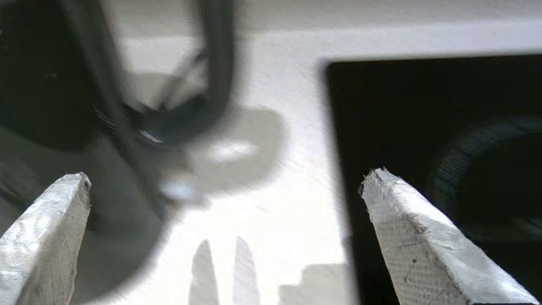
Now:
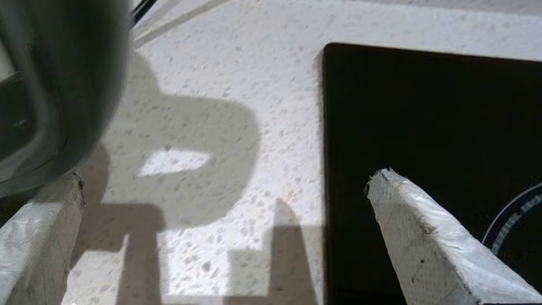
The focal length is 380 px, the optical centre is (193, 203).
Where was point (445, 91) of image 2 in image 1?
[415, 85]
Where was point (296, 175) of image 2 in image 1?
[317, 153]
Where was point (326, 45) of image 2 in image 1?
[329, 65]
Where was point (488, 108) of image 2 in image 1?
[447, 92]
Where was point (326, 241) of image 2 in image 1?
[343, 191]
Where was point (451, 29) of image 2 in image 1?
[416, 41]
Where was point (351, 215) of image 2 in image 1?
[357, 173]
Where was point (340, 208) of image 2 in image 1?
[350, 169]
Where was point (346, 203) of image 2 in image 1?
[353, 166]
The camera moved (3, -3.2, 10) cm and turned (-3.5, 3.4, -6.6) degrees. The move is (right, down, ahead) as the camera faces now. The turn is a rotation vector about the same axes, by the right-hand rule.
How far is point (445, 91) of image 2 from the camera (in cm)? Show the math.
In image 1: (415, 85)
Lens distortion: small
Without the rotation = (415, 85) rotated by (3.5, -3.4, 6.6) degrees = (403, 88)
Disparity in x = 403 − 445 = -42 px
Pixels from centre = 403 − 193 = 210 px
Depth = (focal length × move right − pixels from centre × move ahead) ÷ disparity = (380 × 3 − 210 × 10) ÷ (-42) = (1140 − 2100) ÷ (-42) = -960 ÷ (-42) = 22.9 cm
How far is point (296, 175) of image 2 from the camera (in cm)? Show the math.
In image 1: (317, 153)
Lens distortion: small
Without the rotation = (317, 153) rotated by (3.5, -3.4, 6.6) degrees = (300, 144)
Disparity in y = 144 − 175 = -31 px
Pixels from centre = 144 − 203 = -59 px
Depth = (focal length × move down − pixels from centre × move ahead) ÷ disparity = (380 × (-3.2) − (-59) × 10) ÷ (-31) = (-1216 − (-590)) ÷ (-31) = -626 ÷ (-31) = 20.2 cm
